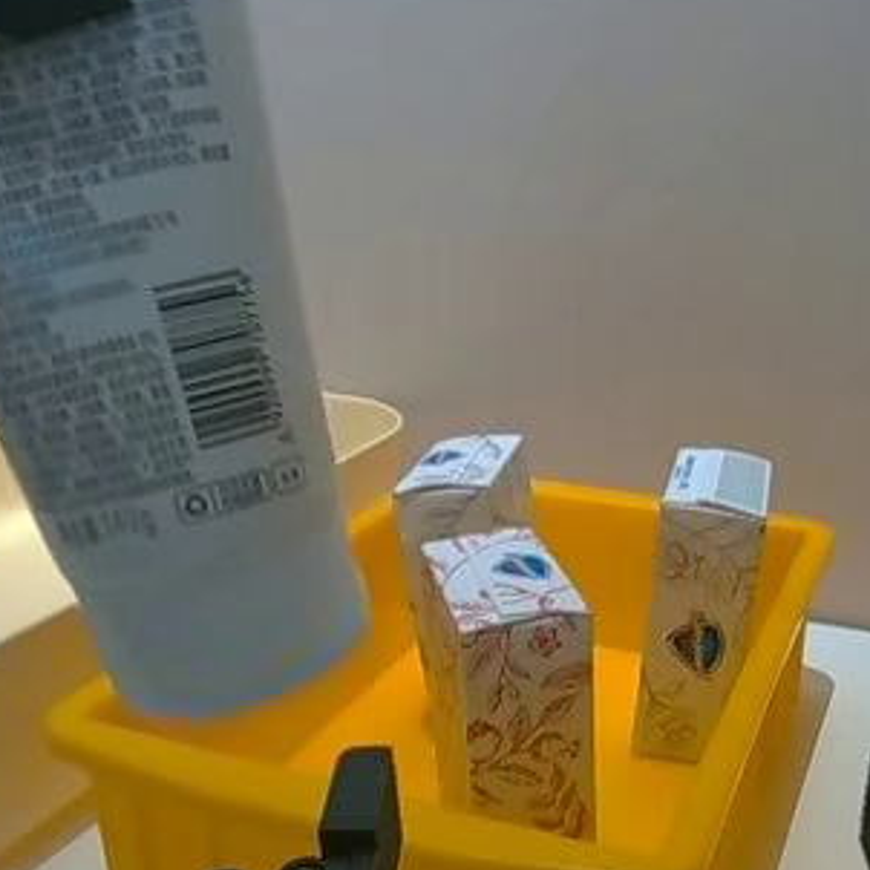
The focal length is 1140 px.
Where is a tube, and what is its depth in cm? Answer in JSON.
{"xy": [76, 182], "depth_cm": 16.5}
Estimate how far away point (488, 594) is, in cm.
30.2
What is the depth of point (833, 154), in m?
0.462
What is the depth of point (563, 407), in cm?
54.7
